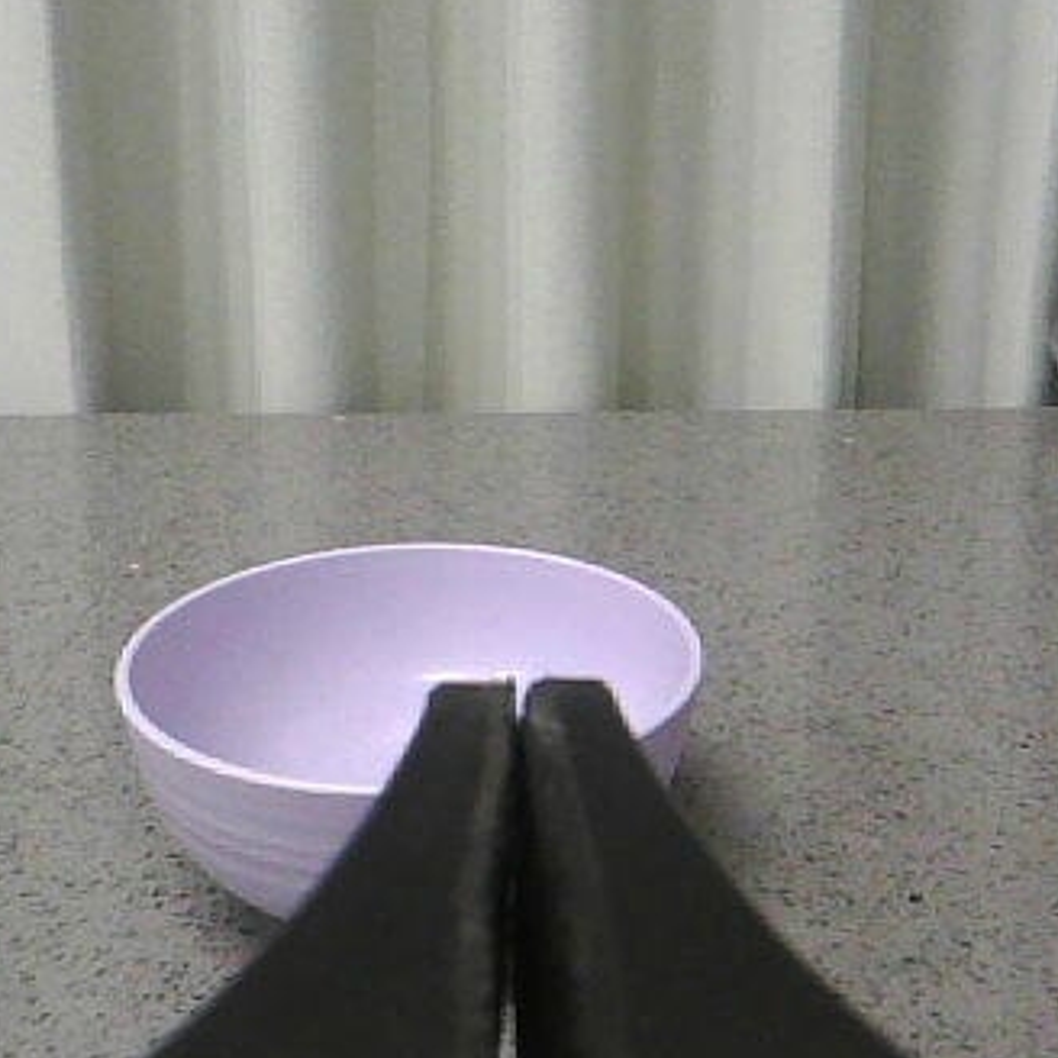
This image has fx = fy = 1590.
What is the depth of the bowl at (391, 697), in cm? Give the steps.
Physical size ≈ 13.1 cm
Edge pixels: (147, 784), (664, 600)
Apparent size = √((664 − 147)² + (784 − 600)²) = 549 px
Distance = focal length × physical size ÷ apparent size = 1590 × 13.1 ÷ 549 = 37.9 cm
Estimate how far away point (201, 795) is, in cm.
31.9
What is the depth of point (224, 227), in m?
0.781
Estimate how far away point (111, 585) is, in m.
0.558
